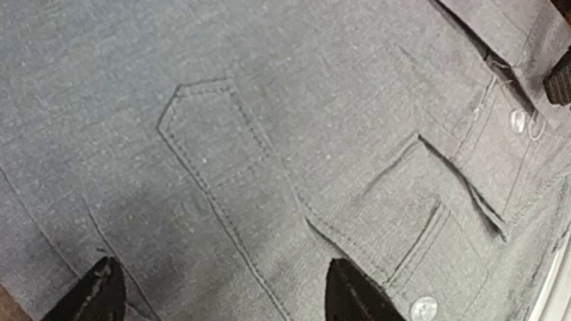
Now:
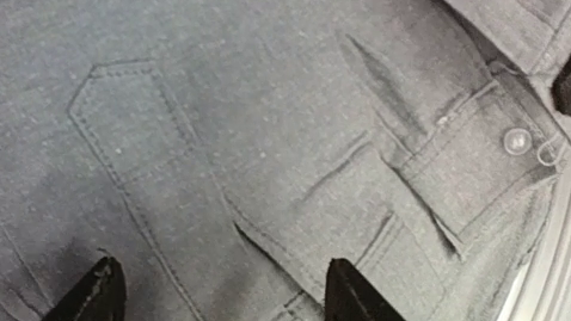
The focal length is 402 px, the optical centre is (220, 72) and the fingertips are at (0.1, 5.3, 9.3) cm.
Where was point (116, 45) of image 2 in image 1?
[195, 67]
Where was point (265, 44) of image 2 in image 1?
[325, 59]
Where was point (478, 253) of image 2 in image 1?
[516, 238]
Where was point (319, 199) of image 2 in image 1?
[377, 194]
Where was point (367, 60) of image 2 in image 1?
[413, 65]
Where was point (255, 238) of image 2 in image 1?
[323, 230]
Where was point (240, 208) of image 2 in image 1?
[310, 204]
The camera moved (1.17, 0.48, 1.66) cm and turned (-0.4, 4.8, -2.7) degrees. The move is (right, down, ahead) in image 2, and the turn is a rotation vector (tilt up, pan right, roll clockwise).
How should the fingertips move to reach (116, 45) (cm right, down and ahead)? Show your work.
In image 1: (195, 67)
Lens distortion: small
Corrected for the turn = (195, 67) rotated by (0.4, -4.8, 2.7) degrees = (161, 62)
Parallax in x = 161 - 116 = 45 px
Pixels from centre = 161 - 220 = -59 px
Depth = (focal length · move right - pixels from centre · move ahead) / parallax = (402 · 1.17 - (-59) · 1.66) / 45 = (470.34 - (-97.94)) / 45 = 568.28 / 45 = 12.6 cm
Right of the camera = (x - centre x) · depth / focal length = (116 - 220) · 12.6 / 402 = -3.3 cm
Down from the camera = (y - centre y) · depth / focal length = (45 - 72) · 12.6 / 402 = -0.8 cm
Offset = (right, down, depth) - fingertips = (-3.3, -0.8, 12.6) - (0.1, 5.3, 9.3) = (-3.4, -6.1, 3.3) cm
Would closing now pinch that exact spot? no
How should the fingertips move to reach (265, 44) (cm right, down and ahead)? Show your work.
In image 1: (325, 59)
Lens distortion: too large to triangulate
Depth ≈ 13.1 cm
Right of the camera = (x - centre x) · depth / focal length = (265 - 220) · 13.1 / 402 = 1.5 cm
Down from the camera = (y - centre y) · depth / focal length = (44 - 72) · 13.1 / 402 = -0.9 cm
Offset = (right, down, depth) - fingertips = (1.5, -0.9, 13.1) - (0.1, 5.3, 9.3) = (1.4, -6.2, 3.8) cm
Would closing now pinch that exact spot? no
